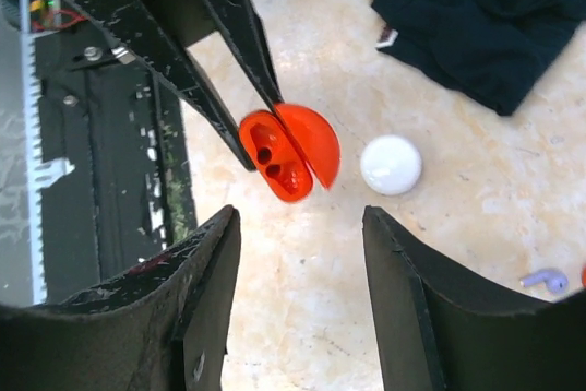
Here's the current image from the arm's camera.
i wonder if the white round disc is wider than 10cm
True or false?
False
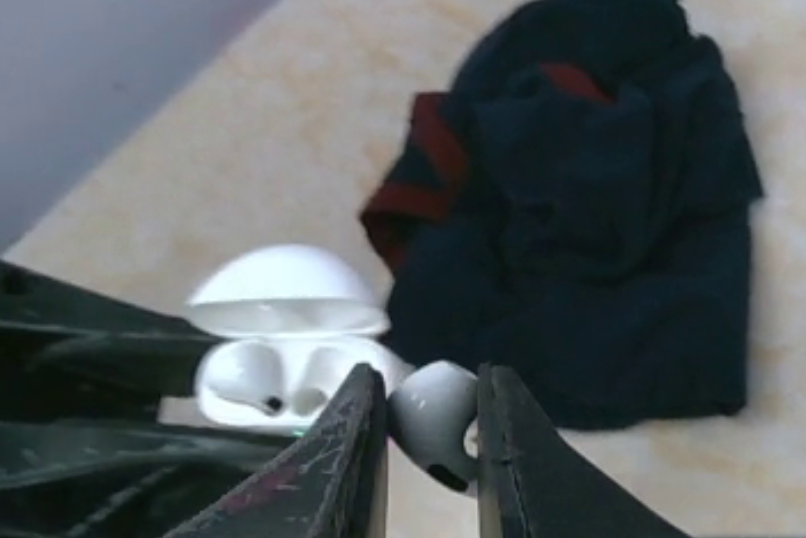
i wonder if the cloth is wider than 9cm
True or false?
True
